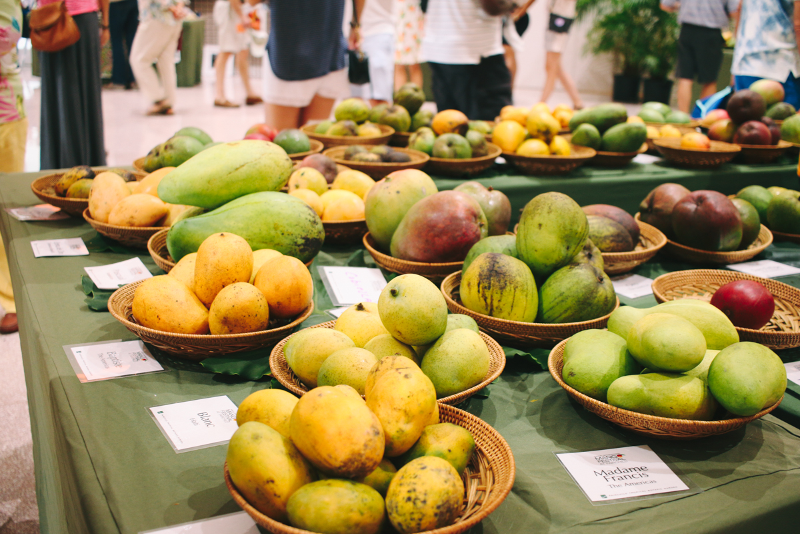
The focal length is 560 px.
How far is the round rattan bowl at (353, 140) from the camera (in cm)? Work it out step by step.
Edges: (301, 130), (394, 130)
True size ≈ 37.8 cm
Size in the image = 394 − 301 = 93 px
Depth = focal length × true size ÷ size in the image = 560 × 37.8 ÷ 93 = 227.6 cm
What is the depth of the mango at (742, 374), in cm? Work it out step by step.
Edges: (707, 378), (787, 378)
True size ≈ 11.1 cm
Size in the image = 787 − 707 = 80 px
Depth = focal length × true size ÷ size in the image = 560 × 11.1 ÷ 80 = 77.7 cm
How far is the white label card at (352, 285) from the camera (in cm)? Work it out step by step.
Edges: (322, 281), (386, 282)
True size ≈ 15.8 cm
Size in the image = √((386 − 322)² + (282 − 281)²) = 64 px
Depth = focal length × true size ÷ size in the image = 560 × 15.8 ÷ 64 = 138.2 cm
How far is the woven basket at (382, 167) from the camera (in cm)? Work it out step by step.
Edges: (323, 153), (429, 157)
True size ≈ 37.2 cm
Size in the image = √((429 − 323)² + (157 − 153)²) = 106 px
Depth = focal length × true size ÷ size in the image = 560 × 37.2 ÷ 106 = 196.5 cm
